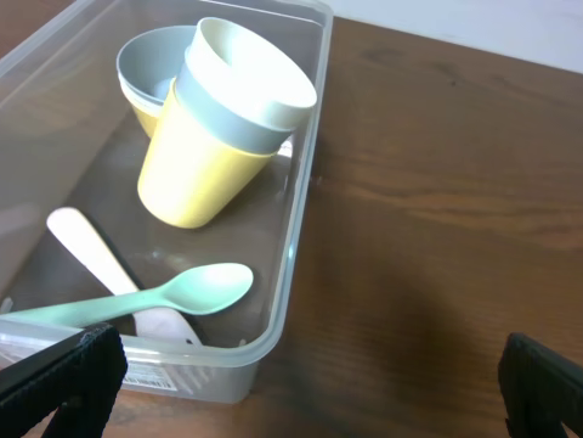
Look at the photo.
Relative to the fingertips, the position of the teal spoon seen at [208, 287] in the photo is higher.
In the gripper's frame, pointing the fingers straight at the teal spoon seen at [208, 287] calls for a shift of 64 mm left and 76 mm down.
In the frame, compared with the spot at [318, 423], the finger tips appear higher.
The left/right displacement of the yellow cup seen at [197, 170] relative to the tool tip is 66 mm left.
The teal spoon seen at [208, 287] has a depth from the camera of 255 mm.
